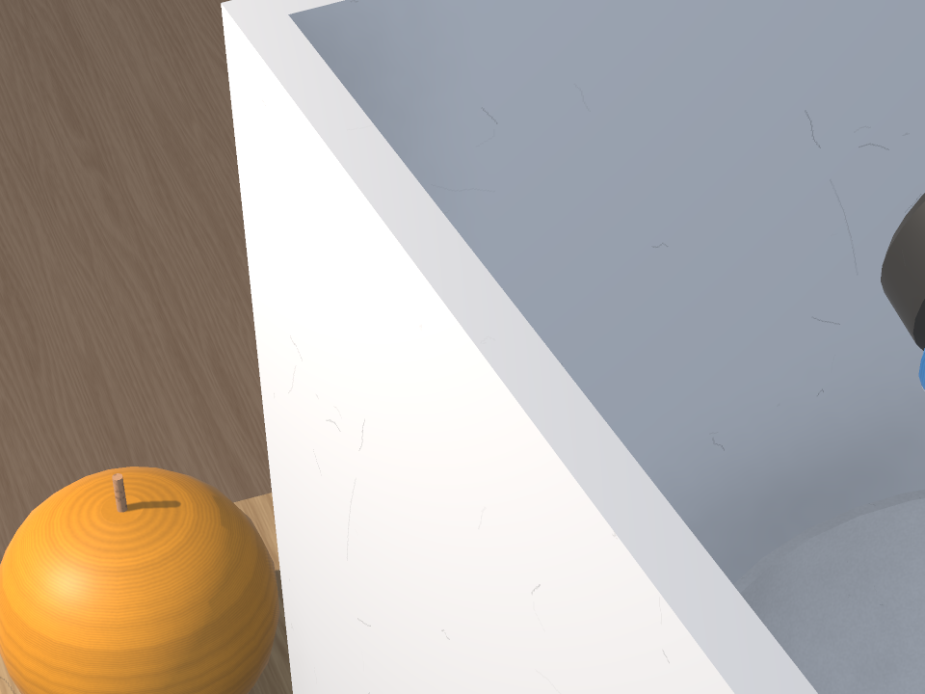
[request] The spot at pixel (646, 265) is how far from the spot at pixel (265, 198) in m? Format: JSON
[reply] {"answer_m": 0.100}
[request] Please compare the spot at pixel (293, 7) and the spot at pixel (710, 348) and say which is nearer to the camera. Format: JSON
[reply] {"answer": "spot at pixel (293, 7)"}
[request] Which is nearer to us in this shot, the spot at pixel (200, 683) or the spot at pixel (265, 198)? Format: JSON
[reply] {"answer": "spot at pixel (265, 198)"}
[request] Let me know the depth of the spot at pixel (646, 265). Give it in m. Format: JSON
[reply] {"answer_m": 0.553}
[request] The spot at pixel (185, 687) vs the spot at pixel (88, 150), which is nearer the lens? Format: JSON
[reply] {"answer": "spot at pixel (185, 687)"}
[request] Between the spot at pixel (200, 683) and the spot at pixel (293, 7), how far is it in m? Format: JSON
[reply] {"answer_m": 0.189}
